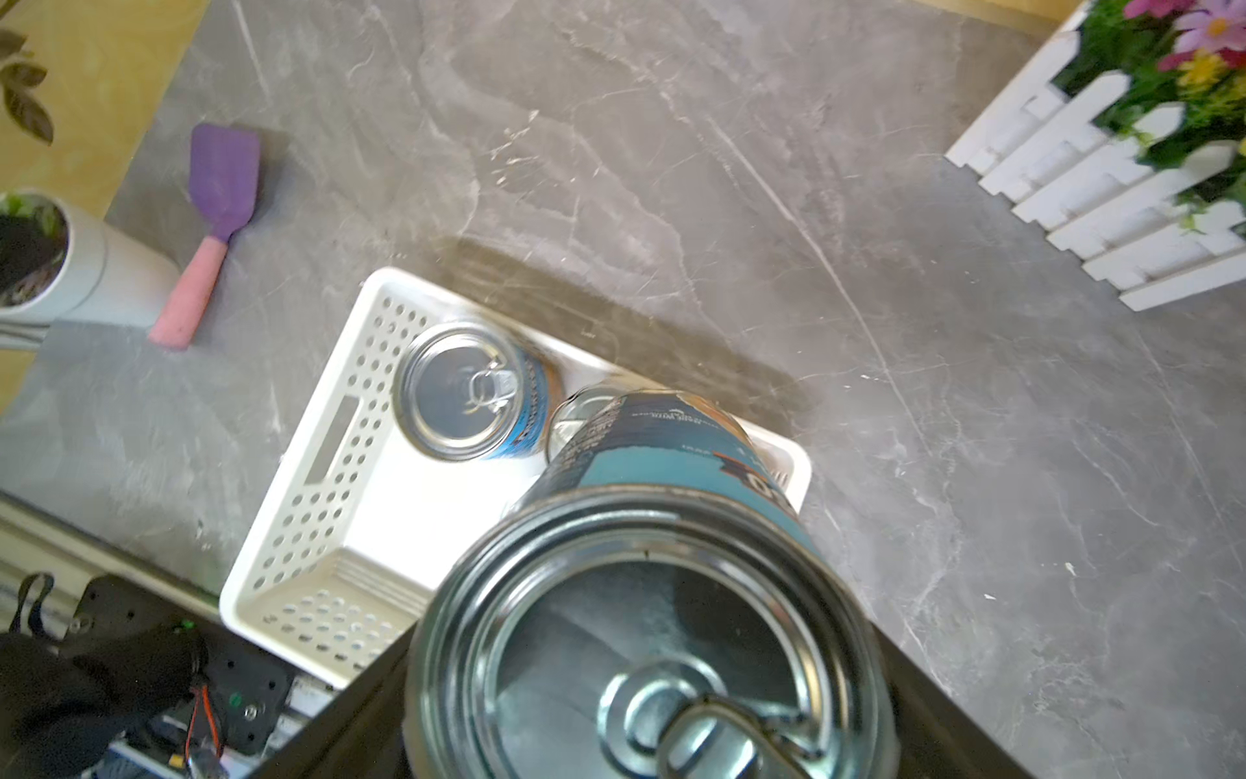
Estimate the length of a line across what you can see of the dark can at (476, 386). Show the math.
Real size ≈ 8.1 cm
Edge pixels: (476, 321), (476, 457)
Size in the image = 457 − 321 = 136 px
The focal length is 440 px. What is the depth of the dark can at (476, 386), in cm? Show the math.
Depth = focal length × real size / size in the image = 440 × 8.1 / 136 = 26.2 cm
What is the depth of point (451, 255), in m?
0.41
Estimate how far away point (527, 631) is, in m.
0.07
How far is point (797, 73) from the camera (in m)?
0.41
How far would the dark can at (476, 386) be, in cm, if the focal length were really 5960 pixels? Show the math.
Depth = focal length × real size / size in the image = 5960 × 8.1 / 136 = 355.0 cm
